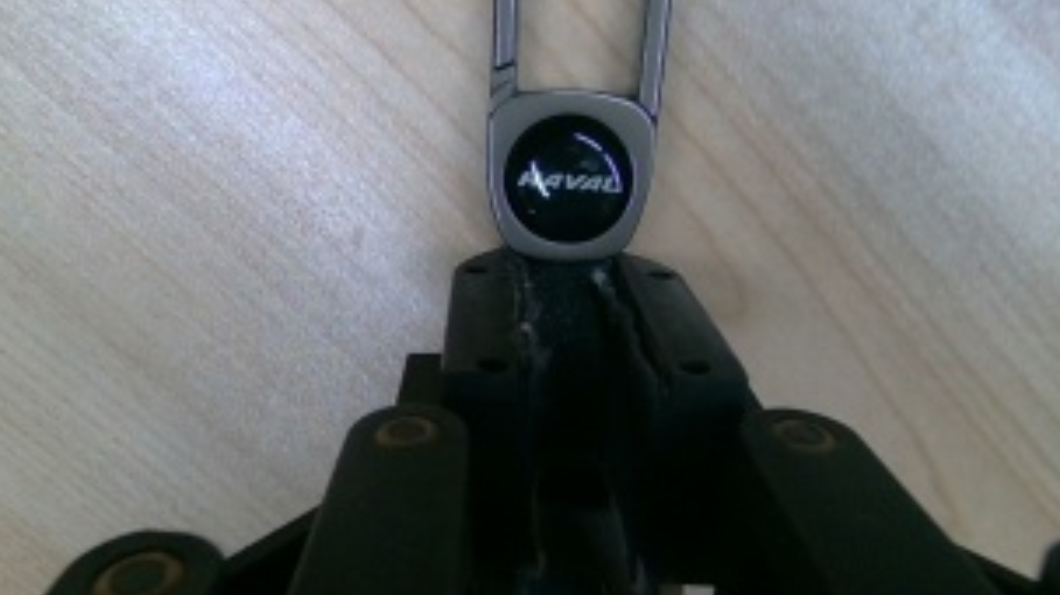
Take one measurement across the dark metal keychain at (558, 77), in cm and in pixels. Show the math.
True span ≈ 2.1 cm
Edge pixels: (491, 71), (658, 88)
Span in the image = √((658 - 491)² + (88 - 71)²) = 168 px
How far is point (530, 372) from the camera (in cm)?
7.9
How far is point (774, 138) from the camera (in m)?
0.099
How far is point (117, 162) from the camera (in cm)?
10.5
